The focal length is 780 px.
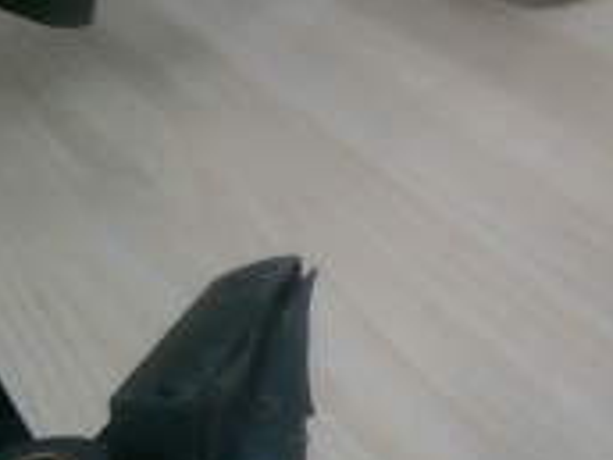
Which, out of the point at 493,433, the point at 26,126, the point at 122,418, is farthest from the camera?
the point at 26,126

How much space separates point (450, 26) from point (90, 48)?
136 millimetres

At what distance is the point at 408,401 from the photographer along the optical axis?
17.1cm

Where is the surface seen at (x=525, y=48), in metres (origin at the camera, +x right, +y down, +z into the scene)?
(0.072, -0.060, 0.247)

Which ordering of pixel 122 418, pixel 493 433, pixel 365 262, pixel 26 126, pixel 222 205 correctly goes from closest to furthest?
pixel 122 418
pixel 493 433
pixel 365 262
pixel 222 205
pixel 26 126

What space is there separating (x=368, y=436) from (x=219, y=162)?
0.360ft

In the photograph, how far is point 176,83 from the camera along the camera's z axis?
11.13 inches

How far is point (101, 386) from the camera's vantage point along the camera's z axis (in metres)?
0.198

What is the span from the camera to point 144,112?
276 mm

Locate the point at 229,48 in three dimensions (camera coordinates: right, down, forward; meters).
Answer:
(-0.026, -0.065, 0.290)

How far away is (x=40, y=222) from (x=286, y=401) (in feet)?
0.581

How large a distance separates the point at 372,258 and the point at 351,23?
0.372 ft

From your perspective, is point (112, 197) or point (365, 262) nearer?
point (365, 262)

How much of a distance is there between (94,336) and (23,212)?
0.205 feet

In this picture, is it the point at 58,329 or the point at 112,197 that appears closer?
the point at 58,329

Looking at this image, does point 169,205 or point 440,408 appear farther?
point 169,205

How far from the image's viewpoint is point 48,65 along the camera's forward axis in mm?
312

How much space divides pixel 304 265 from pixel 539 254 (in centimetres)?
6.1

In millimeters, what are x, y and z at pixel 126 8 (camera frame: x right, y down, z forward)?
(-69, -87, 329)

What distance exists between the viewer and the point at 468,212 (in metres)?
0.205

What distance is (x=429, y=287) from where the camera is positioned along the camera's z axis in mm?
191

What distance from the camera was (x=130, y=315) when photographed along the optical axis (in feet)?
0.696

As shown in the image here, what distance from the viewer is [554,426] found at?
156mm
